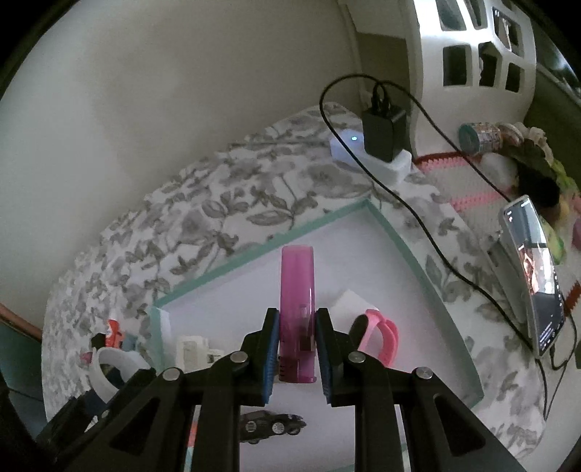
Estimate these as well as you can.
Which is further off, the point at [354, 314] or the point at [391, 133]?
the point at [391, 133]
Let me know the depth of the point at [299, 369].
108 mm
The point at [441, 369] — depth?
149 mm
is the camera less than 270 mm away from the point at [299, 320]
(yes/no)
yes
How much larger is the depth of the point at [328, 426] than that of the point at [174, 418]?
107 mm
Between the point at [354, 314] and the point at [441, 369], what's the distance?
101 mm
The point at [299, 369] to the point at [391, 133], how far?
238 mm
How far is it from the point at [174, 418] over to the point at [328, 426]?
162 mm
